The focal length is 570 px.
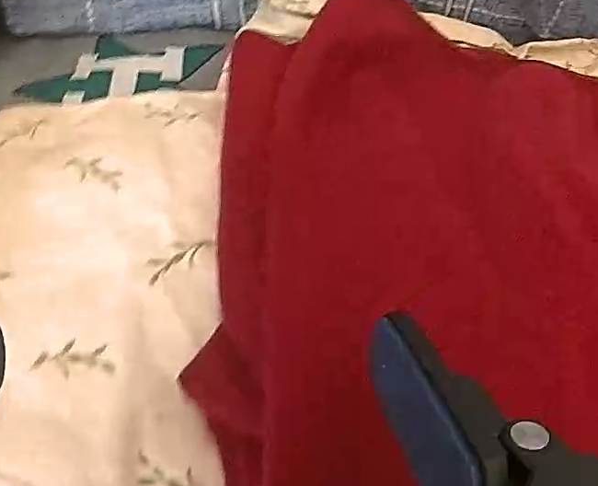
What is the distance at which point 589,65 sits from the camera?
30.6cm

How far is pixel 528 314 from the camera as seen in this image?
0.17 metres

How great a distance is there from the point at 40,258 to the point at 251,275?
7.7 cm

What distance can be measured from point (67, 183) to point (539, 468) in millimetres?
186

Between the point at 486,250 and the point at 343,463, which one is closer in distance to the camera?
the point at 343,463

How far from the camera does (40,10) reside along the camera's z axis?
269 mm

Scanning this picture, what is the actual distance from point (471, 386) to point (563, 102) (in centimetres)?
19.5

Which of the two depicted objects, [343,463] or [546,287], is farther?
[546,287]

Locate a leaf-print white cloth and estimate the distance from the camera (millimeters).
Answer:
[75,228], 191 millimeters

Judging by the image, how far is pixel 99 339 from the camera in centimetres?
16.9

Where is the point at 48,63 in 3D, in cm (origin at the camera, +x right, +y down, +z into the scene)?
(-13.0, -9.4, 26.7)

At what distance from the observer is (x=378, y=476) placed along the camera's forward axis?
0.14 meters

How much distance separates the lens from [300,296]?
6.36 inches

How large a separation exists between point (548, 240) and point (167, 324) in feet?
0.44

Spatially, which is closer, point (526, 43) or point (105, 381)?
point (105, 381)

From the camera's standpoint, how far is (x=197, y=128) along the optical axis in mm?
226

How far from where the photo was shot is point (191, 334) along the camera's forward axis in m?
0.17

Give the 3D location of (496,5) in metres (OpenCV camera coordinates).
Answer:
(0.124, -0.135, 0.305)
